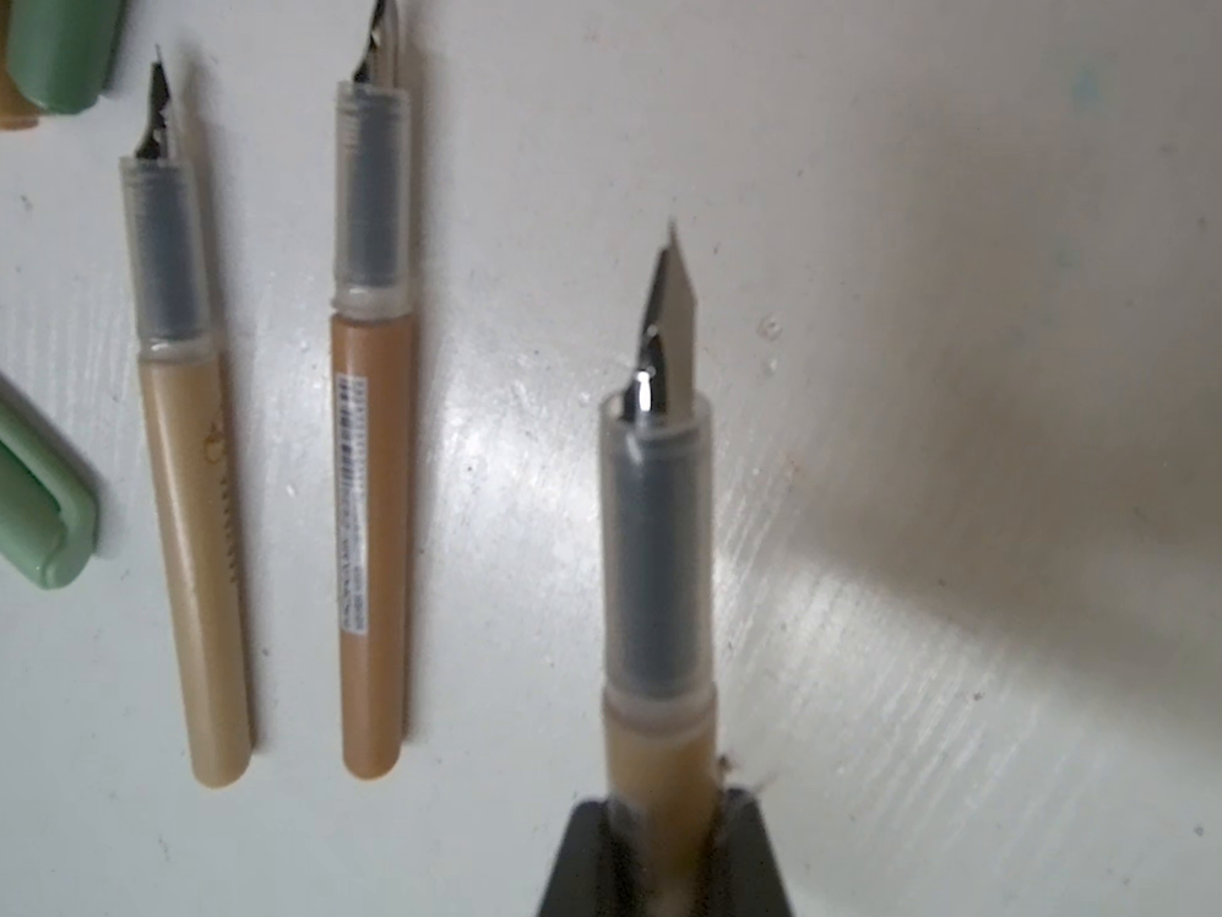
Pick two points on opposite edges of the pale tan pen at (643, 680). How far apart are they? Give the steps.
Actual size: about 1.0 cm
Edges: (606, 682), (711, 679)
Size in the image = sqrt((711 - 606)^2 + (682 - 679)^2) = 105 px
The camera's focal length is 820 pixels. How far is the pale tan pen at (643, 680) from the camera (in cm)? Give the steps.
Distance = focal length * actual size / size in the image = 820 * 1.0 / 105 = 7.8 cm
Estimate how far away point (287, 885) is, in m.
0.171
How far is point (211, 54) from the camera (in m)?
0.128
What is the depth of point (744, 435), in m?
0.123
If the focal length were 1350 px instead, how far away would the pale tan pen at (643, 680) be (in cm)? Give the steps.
Distance = focal length * actual size / size in the image = 1350 * 1.0 / 105 = 12.9 cm
